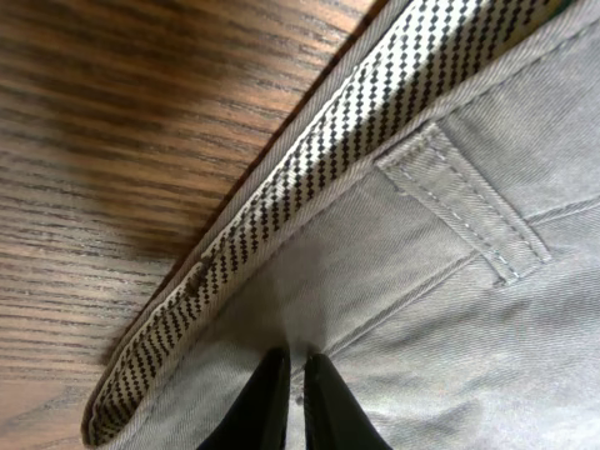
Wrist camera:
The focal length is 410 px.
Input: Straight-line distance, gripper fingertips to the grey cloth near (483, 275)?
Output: It's 4.7 cm.
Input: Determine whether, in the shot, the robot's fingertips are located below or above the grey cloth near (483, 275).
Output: The robot's fingertips appear below the grey cloth near (483, 275) in the shot.
